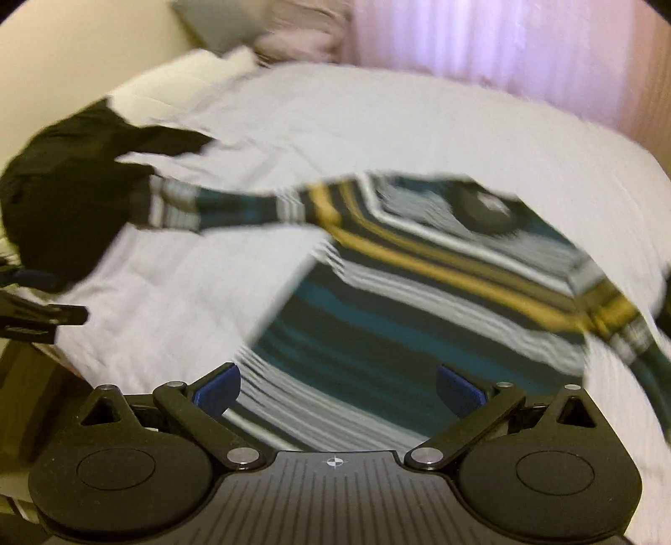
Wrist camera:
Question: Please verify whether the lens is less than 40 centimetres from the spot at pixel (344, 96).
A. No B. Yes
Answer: A

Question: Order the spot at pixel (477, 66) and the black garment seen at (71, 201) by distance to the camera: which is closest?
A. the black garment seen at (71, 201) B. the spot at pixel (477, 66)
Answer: A

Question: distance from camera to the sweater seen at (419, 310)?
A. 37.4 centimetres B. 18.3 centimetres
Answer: A

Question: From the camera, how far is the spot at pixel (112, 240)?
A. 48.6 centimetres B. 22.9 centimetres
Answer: A

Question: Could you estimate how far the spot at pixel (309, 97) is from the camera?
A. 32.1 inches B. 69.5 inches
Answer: A

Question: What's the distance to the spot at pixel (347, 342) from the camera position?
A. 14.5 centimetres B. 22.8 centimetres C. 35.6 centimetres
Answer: C

